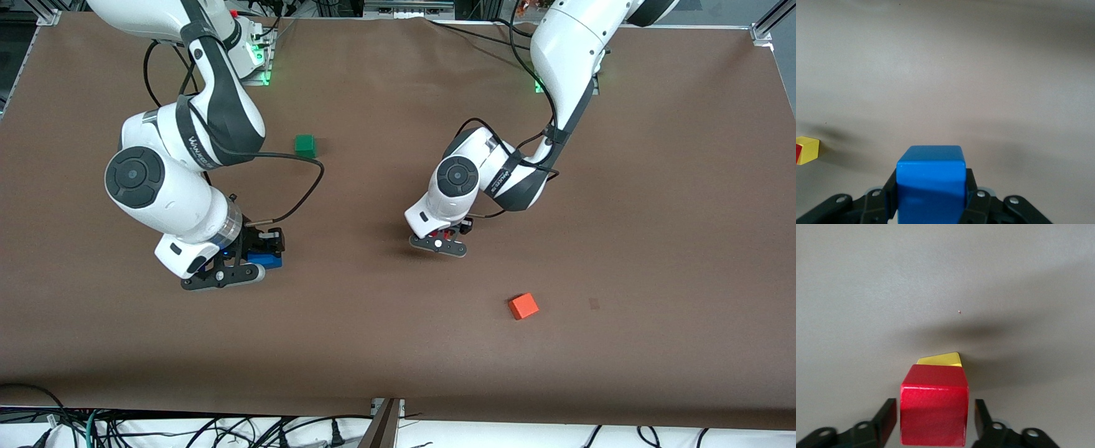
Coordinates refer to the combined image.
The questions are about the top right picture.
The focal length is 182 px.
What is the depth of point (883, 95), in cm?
43.0
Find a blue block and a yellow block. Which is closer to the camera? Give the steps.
Blue block: pixel (930, 184), depth ≈ 12.8 cm
Yellow block: pixel (808, 149), depth ≈ 42.6 cm
Comparison: 12.8 < 42.6
Closer: blue block
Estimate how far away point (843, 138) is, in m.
0.45
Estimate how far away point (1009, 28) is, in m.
0.39
